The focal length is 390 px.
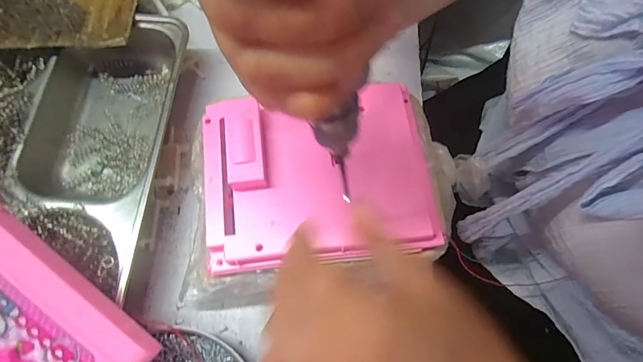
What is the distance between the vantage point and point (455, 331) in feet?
0.54

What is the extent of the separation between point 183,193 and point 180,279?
0.230 feet

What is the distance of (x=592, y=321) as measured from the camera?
0.32 meters

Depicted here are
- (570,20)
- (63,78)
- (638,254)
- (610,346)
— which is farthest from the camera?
(63,78)

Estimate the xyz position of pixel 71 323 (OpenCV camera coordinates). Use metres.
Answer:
(-0.136, 0.078, 0.211)

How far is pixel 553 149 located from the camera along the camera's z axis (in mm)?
251

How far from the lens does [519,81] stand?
276 mm

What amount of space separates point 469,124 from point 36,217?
1.508 ft

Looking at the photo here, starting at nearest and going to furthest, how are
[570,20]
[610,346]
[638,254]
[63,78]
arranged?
1. [638,254]
2. [570,20]
3. [610,346]
4. [63,78]

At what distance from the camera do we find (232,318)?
0.29m

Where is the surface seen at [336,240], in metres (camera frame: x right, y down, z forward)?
(0.010, 0.039, 0.253)

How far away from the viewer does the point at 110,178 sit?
1.041ft

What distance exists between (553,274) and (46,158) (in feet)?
1.47

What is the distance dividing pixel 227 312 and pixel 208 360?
0.115ft

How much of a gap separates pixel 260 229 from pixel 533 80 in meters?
0.21

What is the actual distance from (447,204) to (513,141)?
0.07 meters

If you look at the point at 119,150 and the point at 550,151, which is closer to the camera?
the point at 550,151

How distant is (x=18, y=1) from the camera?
328 millimetres

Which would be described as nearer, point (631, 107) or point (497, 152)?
point (631, 107)

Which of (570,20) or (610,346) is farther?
(610,346)

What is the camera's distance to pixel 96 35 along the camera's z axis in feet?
1.04

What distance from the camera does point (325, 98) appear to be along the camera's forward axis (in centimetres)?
13.0

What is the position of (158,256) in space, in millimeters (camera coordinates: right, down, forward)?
(-129, 60, 307)
